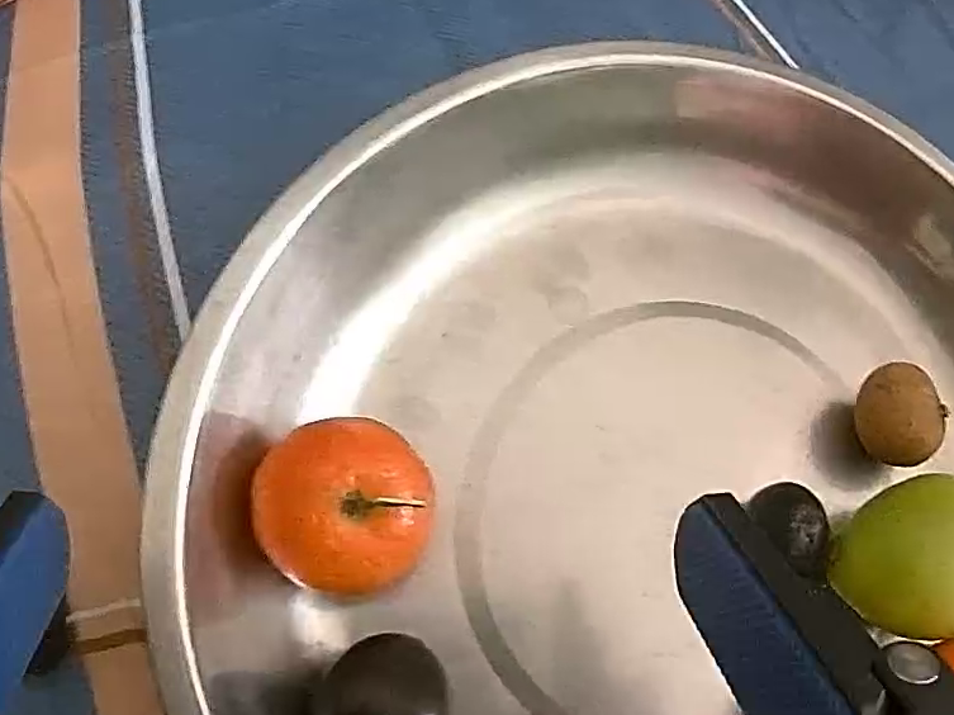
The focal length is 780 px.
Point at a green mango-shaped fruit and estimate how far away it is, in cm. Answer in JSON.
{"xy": [929, 560], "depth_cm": 12.6}
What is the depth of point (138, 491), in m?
0.175
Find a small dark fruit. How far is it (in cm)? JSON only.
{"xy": [380, 702], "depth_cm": 13.3}
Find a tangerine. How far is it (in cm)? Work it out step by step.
Position in the image: (338, 497)
Edge pixels: (252, 506), (433, 506)
Size in the image = 433 - 252 = 181 px
Real size ≈ 3.6 cm
Distance = focal length × real size / size in the image = 780 × 3.6 / 181 = 15.5 cm
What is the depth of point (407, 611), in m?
0.160
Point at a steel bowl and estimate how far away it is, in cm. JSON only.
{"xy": [620, 279], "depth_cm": 19.5}
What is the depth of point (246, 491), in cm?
15.8
